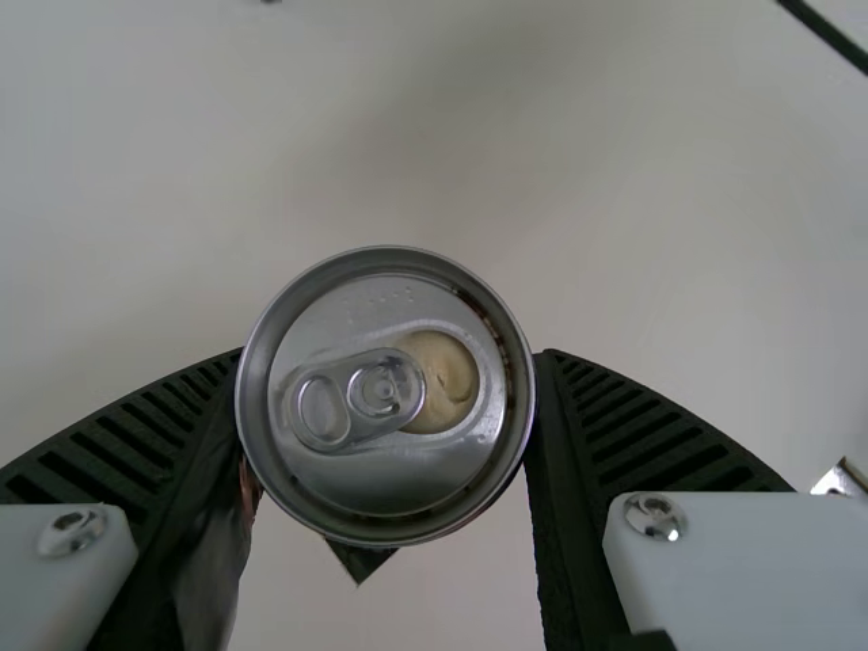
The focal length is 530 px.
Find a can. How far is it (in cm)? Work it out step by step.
Location: (387, 383)
Edge pixels: (279, 504), (493, 290)
Size in the image = √((493 − 279)² + (504 − 290)²) = 303 px
Actual size ≈ 5.8 cm
Distance from the camera = focal length × actual size / size in the image = 530 × 5.8 / 303 = 10.1 cm
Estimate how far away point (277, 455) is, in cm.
9.9
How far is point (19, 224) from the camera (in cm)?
28.8
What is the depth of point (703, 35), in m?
0.353
